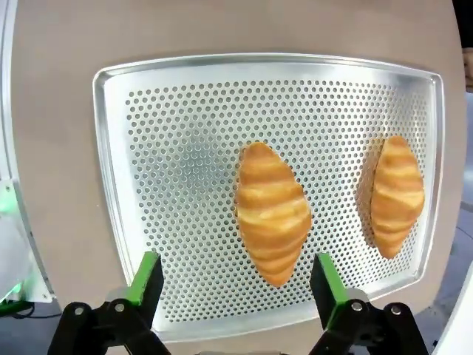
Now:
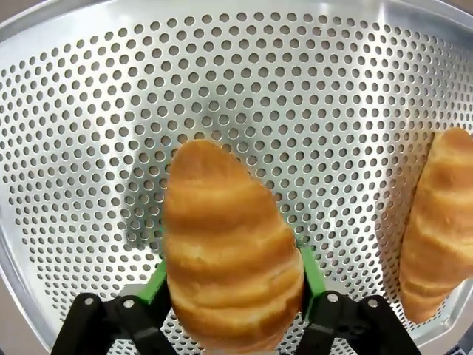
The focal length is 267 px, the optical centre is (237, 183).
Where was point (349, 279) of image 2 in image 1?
[341, 225]
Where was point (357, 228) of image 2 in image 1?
[343, 192]
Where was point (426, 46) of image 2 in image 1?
[379, 91]
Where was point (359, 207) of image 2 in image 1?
[343, 180]
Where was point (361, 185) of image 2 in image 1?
[343, 168]
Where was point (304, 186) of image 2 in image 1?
[314, 168]
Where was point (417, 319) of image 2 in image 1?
[388, 255]
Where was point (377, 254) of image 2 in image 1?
[356, 210]
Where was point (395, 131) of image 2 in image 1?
[360, 139]
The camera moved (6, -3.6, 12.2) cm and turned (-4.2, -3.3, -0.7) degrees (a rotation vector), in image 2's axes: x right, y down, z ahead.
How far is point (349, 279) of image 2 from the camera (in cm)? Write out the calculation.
In image 1: (341, 225)
Lens distortion: too large to triangulate
Depth ≈ 16.0 cm
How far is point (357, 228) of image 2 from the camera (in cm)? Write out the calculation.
In image 1: (343, 192)
Lens distortion: too large to triangulate
Depth ≈ 15.0 cm
